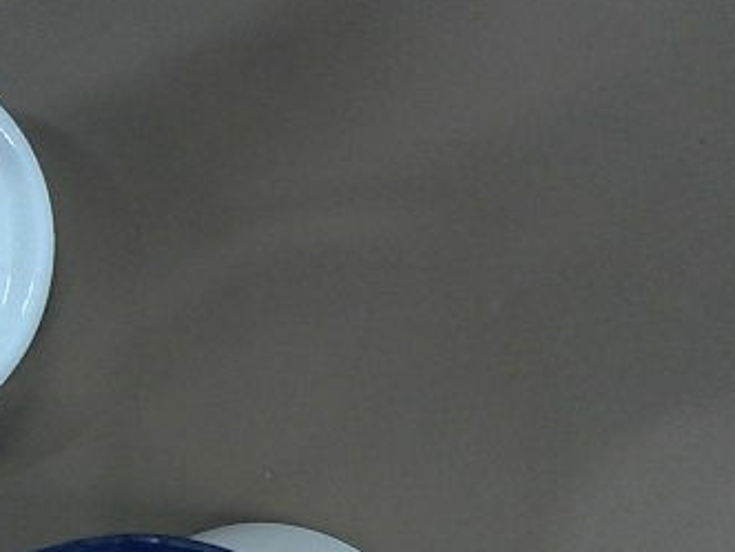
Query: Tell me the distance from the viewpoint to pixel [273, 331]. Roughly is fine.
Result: Looks like 27 cm.
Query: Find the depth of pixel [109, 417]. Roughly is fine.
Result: It's about 27 cm away.
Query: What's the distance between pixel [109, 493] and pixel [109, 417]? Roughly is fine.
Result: Looks like 2 cm.
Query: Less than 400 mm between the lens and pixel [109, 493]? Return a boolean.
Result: True
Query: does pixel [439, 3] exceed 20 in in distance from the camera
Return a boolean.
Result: False
